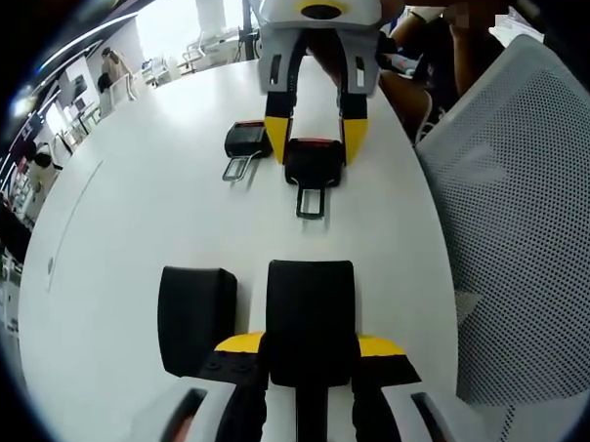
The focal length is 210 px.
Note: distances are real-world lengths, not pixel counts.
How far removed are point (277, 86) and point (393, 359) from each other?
19.5 cm

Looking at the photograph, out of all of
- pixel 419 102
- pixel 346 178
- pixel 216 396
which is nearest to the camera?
pixel 216 396

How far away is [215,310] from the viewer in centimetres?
10.1

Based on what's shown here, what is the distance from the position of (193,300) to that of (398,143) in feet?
0.80

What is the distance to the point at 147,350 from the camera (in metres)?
0.11

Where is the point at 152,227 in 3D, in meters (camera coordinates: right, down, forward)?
(-0.137, 0.004, 0.165)

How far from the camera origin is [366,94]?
0.462ft

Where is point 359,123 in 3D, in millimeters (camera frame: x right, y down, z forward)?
(53, -83, 155)

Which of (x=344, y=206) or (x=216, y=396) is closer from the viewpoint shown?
(x=216, y=396)

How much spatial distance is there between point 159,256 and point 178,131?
205 millimetres

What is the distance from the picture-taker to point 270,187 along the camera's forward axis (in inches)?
6.98

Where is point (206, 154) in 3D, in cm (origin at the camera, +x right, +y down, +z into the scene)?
(-10.1, -7.6, 21.2)

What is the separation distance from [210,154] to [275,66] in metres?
0.12

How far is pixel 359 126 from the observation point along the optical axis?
156 mm

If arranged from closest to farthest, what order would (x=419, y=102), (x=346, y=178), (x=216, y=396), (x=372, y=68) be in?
(x=216, y=396) → (x=372, y=68) → (x=346, y=178) → (x=419, y=102)

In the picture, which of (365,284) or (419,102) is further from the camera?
(419,102)

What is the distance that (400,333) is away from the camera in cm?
10.8

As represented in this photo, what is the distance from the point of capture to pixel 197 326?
9.6 centimetres

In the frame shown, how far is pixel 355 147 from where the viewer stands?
6.69 inches

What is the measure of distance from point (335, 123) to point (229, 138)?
126mm

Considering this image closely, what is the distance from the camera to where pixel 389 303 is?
0.12m

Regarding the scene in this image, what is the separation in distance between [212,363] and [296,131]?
22.7cm

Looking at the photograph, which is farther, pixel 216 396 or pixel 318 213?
pixel 318 213
